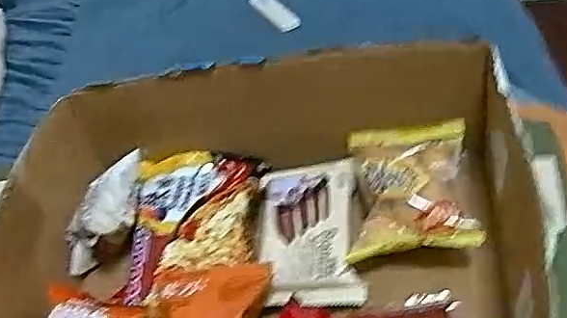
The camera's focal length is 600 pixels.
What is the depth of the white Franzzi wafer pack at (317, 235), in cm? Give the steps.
Physical size ~ 6.3 cm
Opposite edges: (261, 241), (349, 232)
Apparent size = sqrt((349 - 261)**2 + (241 - 232)**2) = 88 px
Distance from the camera = focal length * physical size / apparent size = 600 * 6.3 / 88 = 43.0 cm
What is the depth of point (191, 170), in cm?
49.7
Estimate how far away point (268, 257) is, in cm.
41.4
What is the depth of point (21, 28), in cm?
147.5
